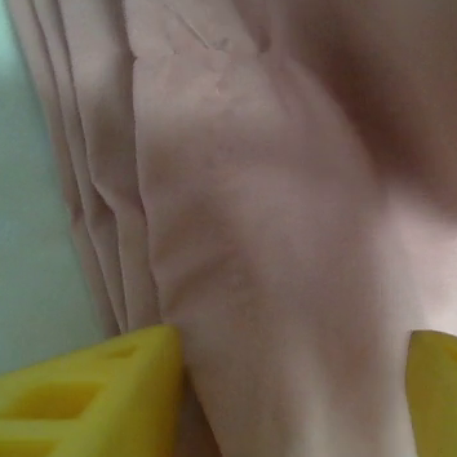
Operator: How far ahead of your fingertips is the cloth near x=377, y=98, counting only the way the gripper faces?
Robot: 0.063m
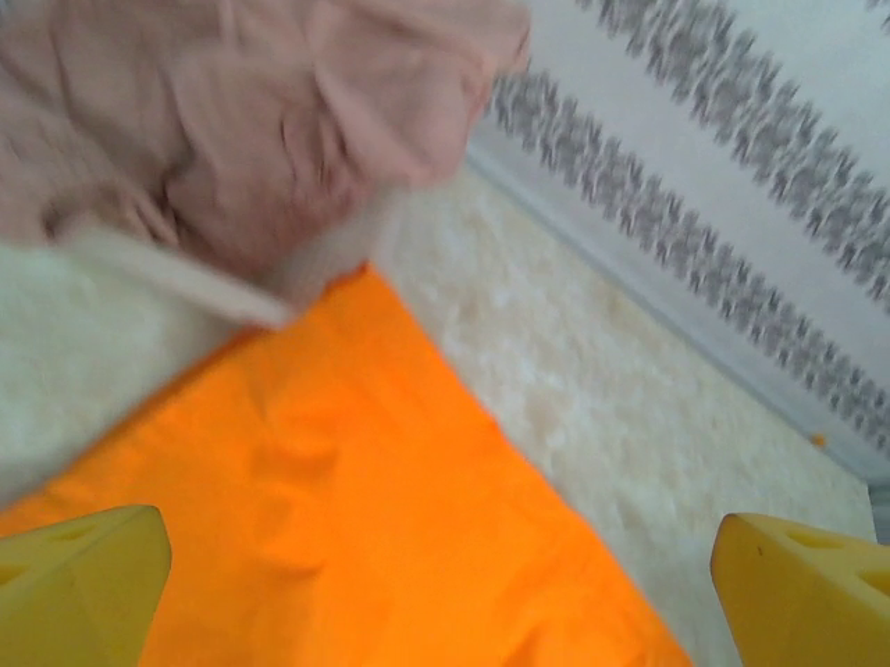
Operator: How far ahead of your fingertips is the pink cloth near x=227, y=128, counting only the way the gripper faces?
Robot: 0.267m
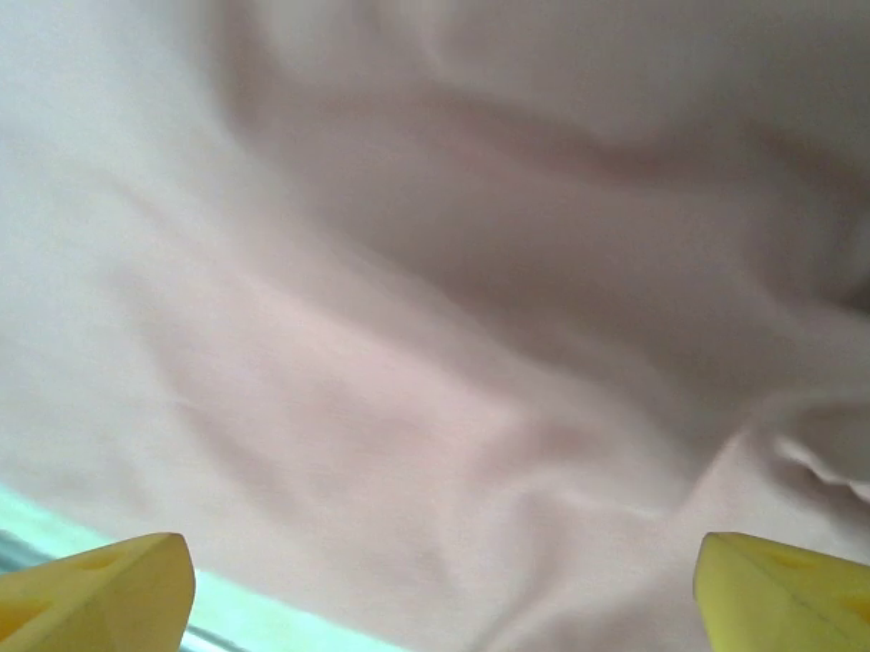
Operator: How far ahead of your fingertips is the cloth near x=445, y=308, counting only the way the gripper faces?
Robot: 0.065m
